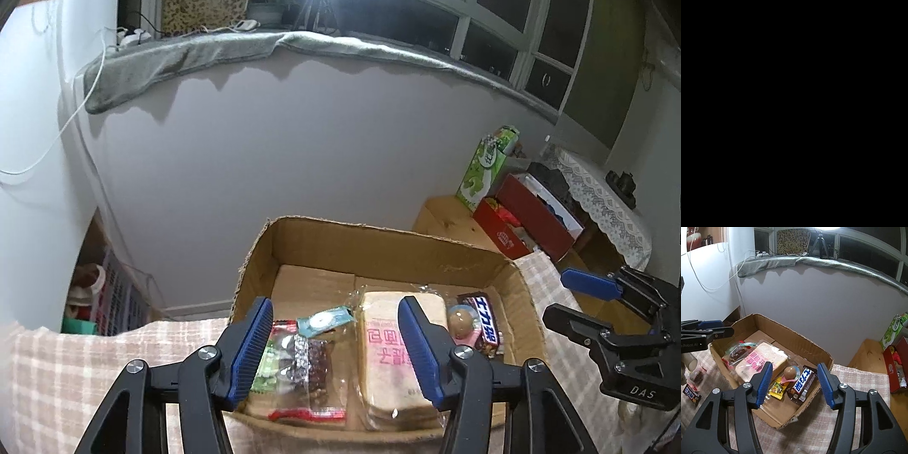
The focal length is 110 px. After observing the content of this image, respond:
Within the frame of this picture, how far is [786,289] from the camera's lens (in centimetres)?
56.7

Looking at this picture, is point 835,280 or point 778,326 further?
point 835,280

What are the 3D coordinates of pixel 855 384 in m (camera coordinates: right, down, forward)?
(0.147, 0.106, 0.213)

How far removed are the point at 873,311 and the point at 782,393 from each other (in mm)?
642

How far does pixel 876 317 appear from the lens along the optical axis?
1.694ft

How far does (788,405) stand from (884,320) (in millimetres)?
720

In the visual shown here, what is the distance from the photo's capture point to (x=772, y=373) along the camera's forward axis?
20.7cm

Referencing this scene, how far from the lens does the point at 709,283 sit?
405 millimetres

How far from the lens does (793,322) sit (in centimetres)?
72.6

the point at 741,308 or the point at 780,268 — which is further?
the point at 741,308

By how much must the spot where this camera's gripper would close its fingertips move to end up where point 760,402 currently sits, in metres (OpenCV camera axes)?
(-0.026, 0.014, -0.061)

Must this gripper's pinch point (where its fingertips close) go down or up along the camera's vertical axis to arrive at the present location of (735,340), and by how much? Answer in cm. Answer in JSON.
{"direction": "up", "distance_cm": 3.2}

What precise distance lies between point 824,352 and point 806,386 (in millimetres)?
76

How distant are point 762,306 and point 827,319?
44.2cm

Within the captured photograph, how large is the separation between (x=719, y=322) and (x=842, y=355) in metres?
0.864

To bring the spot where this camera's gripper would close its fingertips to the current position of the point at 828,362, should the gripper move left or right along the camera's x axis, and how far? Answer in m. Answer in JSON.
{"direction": "right", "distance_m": 0.069}

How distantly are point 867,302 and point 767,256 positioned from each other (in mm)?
862

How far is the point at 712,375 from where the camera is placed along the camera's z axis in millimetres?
222

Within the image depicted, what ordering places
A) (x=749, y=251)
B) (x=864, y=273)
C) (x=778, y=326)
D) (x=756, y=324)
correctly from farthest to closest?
1. (x=749, y=251)
2. (x=864, y=273)
3. (x=756, y=324)
4. (x=778, y=326)

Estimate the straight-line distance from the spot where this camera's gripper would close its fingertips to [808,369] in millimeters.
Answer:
95

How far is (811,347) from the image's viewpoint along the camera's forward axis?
0.229 meters

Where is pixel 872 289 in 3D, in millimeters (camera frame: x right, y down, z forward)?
(417, -269, 415)

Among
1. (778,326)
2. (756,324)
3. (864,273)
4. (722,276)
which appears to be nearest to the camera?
(778,326)

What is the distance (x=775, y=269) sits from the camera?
0.497 metres

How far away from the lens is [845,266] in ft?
1.274

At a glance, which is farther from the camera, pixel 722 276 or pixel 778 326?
pixel 722 276

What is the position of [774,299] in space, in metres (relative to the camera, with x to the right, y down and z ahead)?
(-0.125, -0.256, 0.638)
